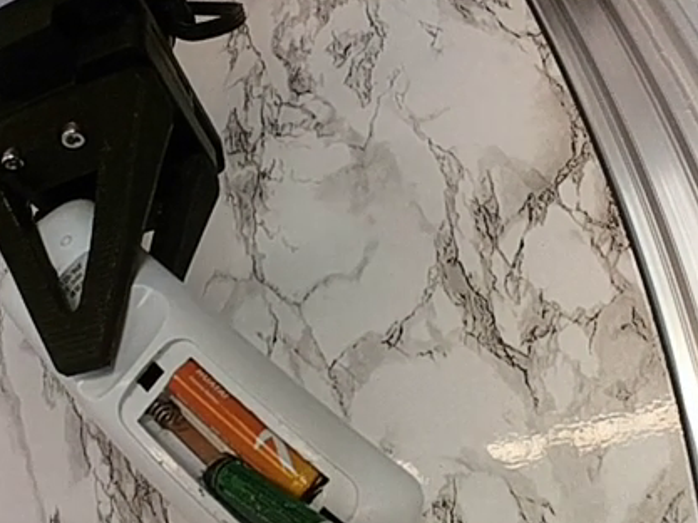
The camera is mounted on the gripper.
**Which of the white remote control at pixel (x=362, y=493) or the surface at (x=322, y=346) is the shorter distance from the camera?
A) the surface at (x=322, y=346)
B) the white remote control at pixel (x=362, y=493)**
B)

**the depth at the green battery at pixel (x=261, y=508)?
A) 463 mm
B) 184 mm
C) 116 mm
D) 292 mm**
C)

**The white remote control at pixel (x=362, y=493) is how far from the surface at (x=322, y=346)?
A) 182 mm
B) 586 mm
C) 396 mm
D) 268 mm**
A)

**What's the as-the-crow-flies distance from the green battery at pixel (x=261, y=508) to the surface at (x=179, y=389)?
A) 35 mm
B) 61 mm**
A)

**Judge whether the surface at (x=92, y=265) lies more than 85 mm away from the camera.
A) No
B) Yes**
B)

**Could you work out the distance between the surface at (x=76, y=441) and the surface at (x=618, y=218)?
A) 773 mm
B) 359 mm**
B)

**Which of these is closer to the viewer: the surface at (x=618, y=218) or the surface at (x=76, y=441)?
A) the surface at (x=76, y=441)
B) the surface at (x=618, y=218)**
B)

